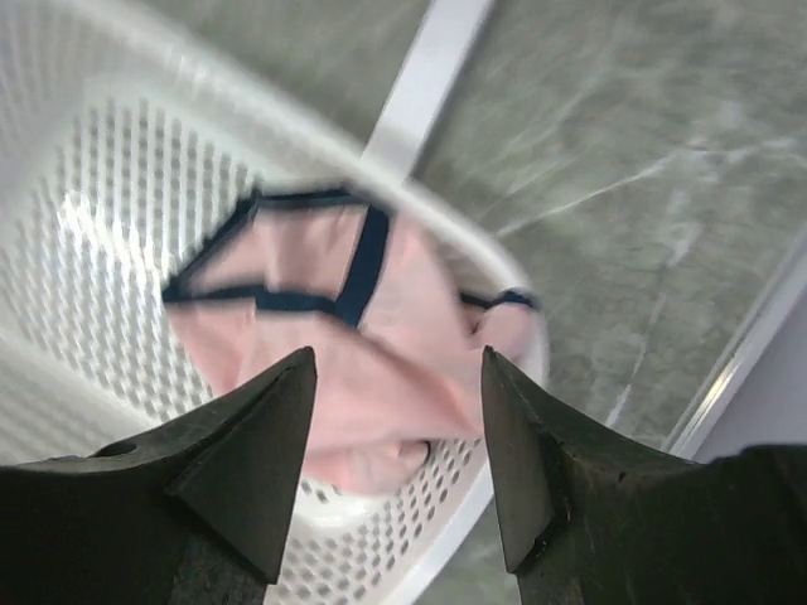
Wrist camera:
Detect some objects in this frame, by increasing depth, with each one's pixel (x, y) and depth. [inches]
1. pink cloth: [397, 382]; 9.4 in
2. white plastic laundry basket: [125, 140]; 12.4 in

